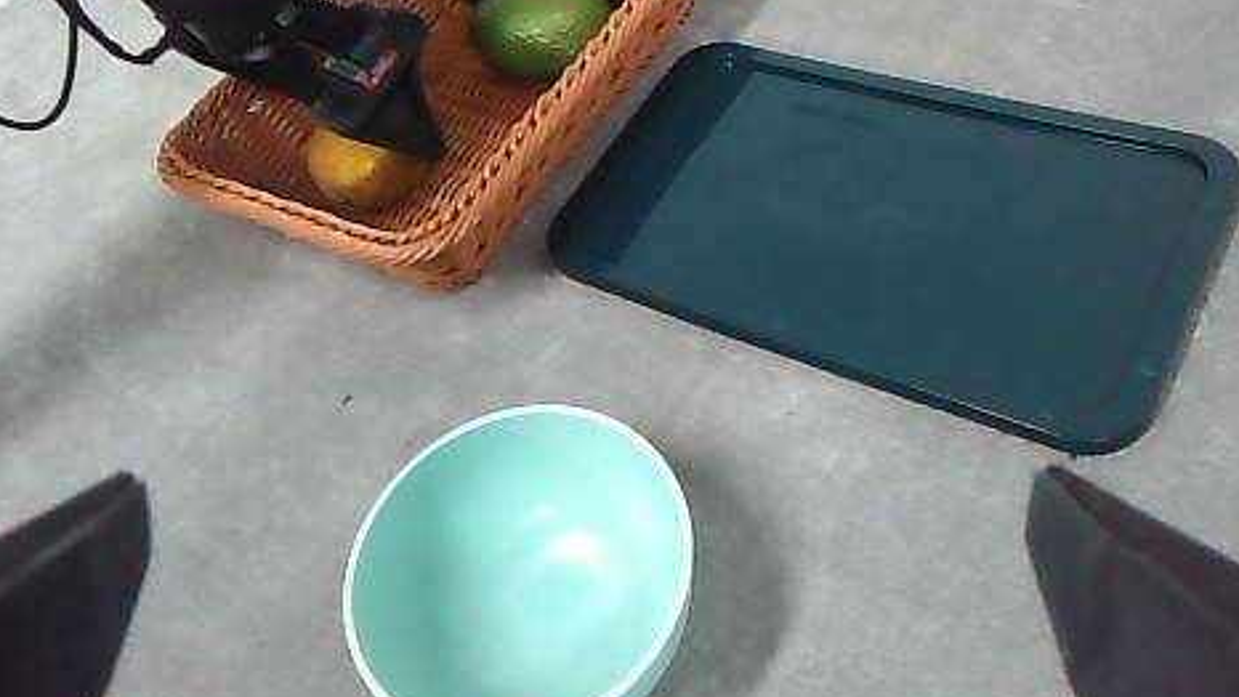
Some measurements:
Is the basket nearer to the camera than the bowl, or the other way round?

bowl

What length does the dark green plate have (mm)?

271

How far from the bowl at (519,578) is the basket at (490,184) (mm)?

166

